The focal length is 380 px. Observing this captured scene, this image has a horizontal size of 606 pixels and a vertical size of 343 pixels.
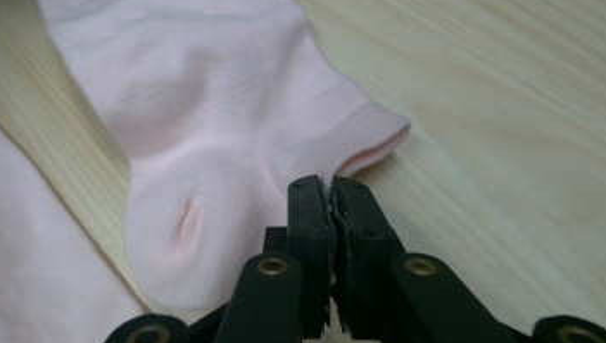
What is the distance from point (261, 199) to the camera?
100 millimetres

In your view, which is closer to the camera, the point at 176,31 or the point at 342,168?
the point at 342,168

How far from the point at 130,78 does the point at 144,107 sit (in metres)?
0.014

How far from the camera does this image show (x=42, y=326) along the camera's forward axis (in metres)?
0.108

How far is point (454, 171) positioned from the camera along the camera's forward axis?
12.2 centimetres

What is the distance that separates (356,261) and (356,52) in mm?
91

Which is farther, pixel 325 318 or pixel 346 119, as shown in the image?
pixel 346 119

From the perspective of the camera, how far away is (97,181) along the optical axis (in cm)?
12.8

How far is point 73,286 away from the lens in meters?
0.113

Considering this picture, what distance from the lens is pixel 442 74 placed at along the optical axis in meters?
0.136

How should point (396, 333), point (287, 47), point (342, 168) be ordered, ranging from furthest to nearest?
point (287, 47)
point (342, 168)
point (396, 333)

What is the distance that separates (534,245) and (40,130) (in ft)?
0.570

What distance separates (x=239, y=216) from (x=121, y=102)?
0.053m

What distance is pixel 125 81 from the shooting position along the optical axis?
117 mm

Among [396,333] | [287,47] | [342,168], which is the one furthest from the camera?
[287,47]

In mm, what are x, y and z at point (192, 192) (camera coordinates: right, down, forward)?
(-29, 6, 99)

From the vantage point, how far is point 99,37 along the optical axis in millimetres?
136

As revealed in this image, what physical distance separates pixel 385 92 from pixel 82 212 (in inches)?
4.46

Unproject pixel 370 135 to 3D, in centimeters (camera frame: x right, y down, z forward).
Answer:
(1.8, -1.0, 10.1)

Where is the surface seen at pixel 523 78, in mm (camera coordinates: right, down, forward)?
(77, -32, 133)

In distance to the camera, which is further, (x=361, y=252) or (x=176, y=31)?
(x=176, y=31)

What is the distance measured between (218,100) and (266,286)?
0.219 feet

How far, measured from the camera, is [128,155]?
4.55 inches
